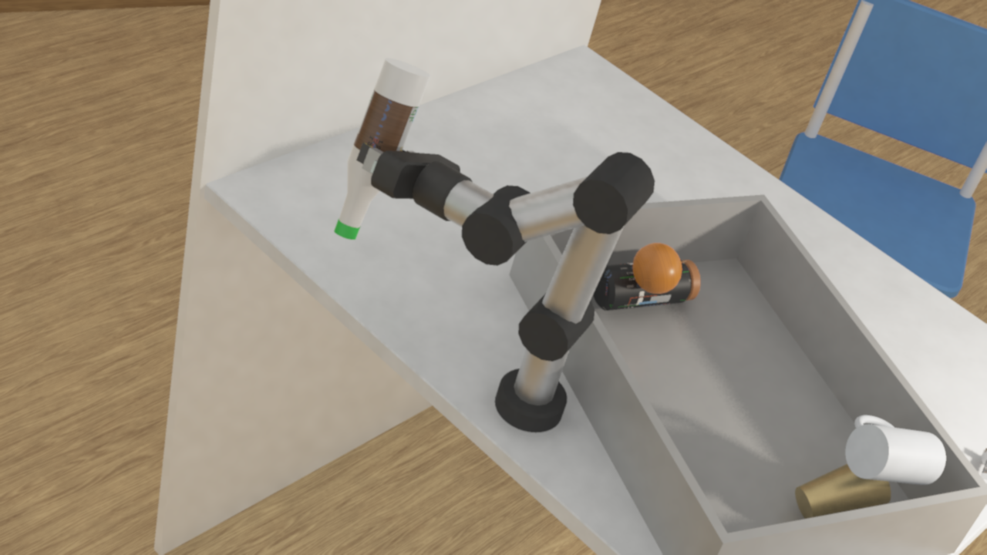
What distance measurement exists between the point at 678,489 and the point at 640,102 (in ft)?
3.307

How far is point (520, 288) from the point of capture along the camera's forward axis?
208.6 centimetres

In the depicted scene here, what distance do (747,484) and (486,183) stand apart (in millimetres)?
664

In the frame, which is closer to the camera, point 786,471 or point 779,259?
point 786,471

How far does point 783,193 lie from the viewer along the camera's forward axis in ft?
8.005

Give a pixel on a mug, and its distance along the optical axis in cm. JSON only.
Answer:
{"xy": [894, 452], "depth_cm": 175.8}

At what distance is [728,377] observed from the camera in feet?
6.715

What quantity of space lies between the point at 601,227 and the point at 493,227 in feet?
0.415

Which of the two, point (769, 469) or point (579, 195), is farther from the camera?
point (769, 469)

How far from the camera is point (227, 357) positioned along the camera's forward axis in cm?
243.8

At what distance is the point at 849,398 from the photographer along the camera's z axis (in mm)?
2036

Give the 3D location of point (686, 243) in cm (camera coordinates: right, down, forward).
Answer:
(29.3, -5.2, 219.6)

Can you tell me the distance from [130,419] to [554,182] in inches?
43.33

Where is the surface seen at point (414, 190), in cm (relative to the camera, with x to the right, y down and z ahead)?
(-9.6, -10.6, 176.1)

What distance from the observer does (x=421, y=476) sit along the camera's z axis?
295.5 centimetres

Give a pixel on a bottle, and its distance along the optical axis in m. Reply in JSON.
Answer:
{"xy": [381, 135], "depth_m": 1.790}

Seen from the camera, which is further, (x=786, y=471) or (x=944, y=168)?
(x=944, y=168)

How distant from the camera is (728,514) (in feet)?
6.053

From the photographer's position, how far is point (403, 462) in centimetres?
297.3
